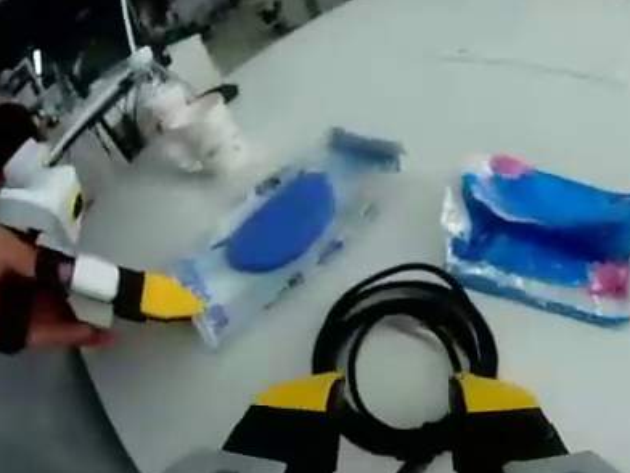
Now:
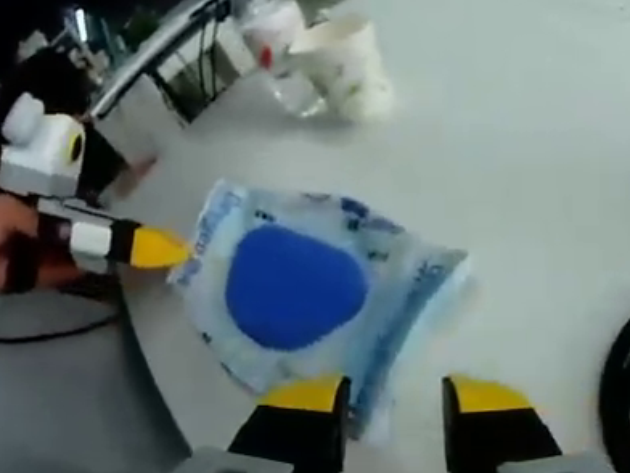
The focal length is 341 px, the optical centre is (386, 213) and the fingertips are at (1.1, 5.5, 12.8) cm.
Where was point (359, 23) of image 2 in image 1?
[215, 101]
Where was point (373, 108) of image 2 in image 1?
[230, 164]
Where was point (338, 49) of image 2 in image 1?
[198, 124]
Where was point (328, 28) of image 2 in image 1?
[201, 105]
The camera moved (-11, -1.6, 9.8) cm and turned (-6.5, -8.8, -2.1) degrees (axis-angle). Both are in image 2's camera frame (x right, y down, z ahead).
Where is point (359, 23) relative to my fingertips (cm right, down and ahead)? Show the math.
Match in image 1: (215, 101)
Lens distortion: too large to triangulate
Depth ≈ 24.4 cm
Right of the camera ≈ -2.2 cm
Down from the camera ≈ -15.3 cm
From the fingertips = (right, down, depth) - fingertips = (-2.2, -15.3, 24.4) - (1.1, 5.5, 12.8) = (-3.3, -20.8, 11.6) cm
Would closing now pinch that exact spot? no
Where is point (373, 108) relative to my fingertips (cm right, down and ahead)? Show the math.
Match in image 1: (230, 164)
Lens distortion: too large to triangulate
Depth ≈ 27.8 cm
Right of the camera ≈ -1.1 cm
Down from the camera ≈ -8.8 cm
From the fingertips = (right, down, depth) - fingertips = (-1.1, -8.8, 27.8) - (1.1, 5.5, 12.8) = (-2.2, -14.3, 15.0) cm
Would closing now pinch that exact spot? no
